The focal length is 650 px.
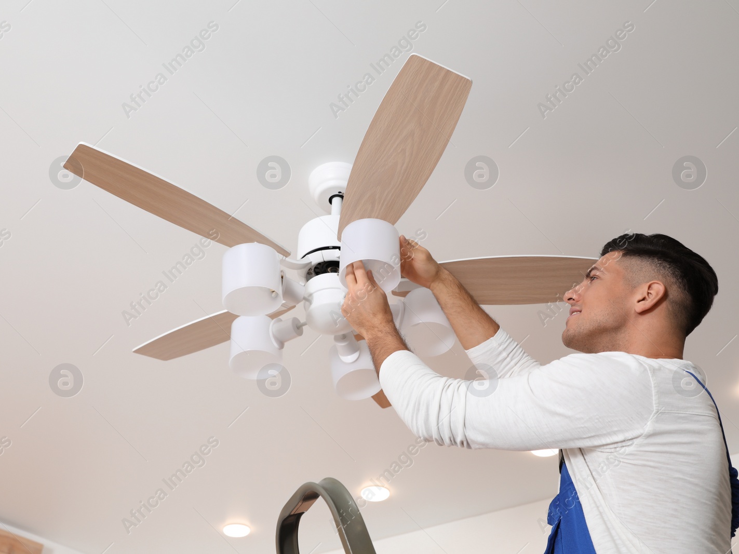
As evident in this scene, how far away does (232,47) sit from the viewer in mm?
1319

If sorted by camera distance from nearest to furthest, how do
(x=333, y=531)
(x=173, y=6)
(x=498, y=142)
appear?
(x=173, y=6) < (x=498, y=142) < (x=333, y=531)

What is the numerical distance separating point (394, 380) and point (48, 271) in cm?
130

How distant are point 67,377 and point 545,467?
2.20 metres

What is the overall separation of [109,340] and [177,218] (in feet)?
3.67

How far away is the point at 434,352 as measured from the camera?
1.36 metres

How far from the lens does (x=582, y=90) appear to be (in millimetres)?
1437

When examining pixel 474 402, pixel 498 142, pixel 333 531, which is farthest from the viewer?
pixel 333 531

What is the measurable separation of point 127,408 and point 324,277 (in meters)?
1.63

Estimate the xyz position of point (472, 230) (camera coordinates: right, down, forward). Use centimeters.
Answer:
(29, -13, 182)

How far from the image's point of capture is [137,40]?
130 cm

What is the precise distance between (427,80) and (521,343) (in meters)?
1.45

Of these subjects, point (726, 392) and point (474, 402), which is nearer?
point (474, 402)

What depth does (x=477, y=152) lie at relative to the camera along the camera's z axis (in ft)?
5.15

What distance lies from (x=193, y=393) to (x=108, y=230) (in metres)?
0.91

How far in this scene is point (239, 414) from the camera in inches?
103

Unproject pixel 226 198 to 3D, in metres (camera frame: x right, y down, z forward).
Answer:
(-0.36, -0.20, 1.65)

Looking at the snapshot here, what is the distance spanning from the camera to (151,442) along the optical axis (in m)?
2.82

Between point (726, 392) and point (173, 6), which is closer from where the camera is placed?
point (173, 6)

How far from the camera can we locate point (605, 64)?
139 centimetres

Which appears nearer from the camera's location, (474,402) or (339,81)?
(474,402)

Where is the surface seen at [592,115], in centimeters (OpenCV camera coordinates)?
(52, -38, 150)

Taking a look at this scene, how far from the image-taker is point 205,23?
4.18 feet
